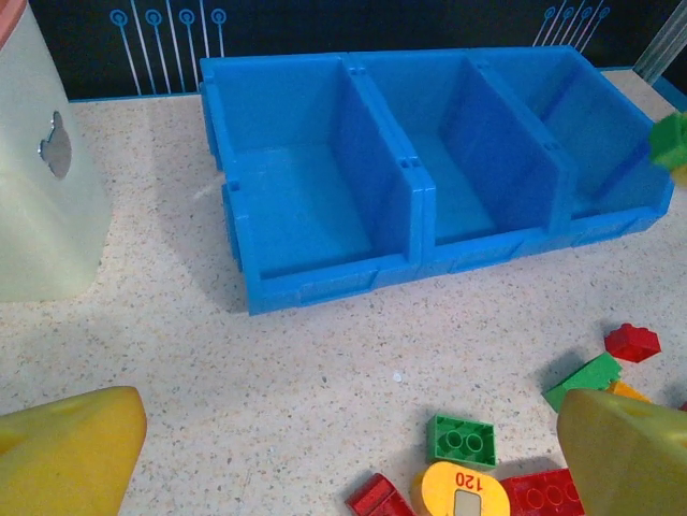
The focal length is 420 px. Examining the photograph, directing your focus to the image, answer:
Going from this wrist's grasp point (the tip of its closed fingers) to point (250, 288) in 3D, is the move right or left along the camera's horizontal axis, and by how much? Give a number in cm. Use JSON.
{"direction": "left", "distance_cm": 7.3}

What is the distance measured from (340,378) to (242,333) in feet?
0.310

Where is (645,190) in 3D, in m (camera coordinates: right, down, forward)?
(0.340, -0.075, 0.464)

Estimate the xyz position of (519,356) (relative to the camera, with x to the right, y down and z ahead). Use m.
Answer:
(0.165, 0.093, 0.391)

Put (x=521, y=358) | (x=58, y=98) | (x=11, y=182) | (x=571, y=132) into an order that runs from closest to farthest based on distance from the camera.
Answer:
(x=11, y=182) < (x=58, y=98) < (x=521, y=358) < (x=571, y=132)

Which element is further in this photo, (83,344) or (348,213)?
(348,213)

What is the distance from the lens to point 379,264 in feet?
1.184

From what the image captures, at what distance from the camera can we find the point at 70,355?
334mm

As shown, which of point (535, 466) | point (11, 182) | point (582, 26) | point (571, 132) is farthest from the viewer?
point (582, 26)

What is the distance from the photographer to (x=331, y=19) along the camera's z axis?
0.549 metres

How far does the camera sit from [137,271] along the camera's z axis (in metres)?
0.385

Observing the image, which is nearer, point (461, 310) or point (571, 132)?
point (461, 310)

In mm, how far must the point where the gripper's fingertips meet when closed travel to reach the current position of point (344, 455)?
256

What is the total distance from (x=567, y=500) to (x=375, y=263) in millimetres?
229

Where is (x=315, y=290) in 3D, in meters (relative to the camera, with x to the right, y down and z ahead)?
(-0.024, 0.028, 0.350)

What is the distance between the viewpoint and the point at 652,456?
0.066 m

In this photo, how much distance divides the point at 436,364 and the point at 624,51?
0.747 m

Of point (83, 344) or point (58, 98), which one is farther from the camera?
point (83, 344)

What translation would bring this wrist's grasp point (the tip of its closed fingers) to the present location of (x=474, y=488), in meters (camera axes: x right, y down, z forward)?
(0.091, 0.128, 0.199)

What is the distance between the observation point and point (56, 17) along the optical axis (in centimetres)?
45.4

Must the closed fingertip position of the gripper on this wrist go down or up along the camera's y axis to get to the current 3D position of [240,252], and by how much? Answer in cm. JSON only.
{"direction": "up", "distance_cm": 3.8}

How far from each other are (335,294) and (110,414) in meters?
0.289

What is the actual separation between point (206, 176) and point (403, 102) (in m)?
0.248

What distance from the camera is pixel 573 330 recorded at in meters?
0.416

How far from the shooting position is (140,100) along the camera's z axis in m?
0.522

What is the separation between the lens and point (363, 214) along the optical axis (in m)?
0.447

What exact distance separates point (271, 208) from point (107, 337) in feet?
0.643
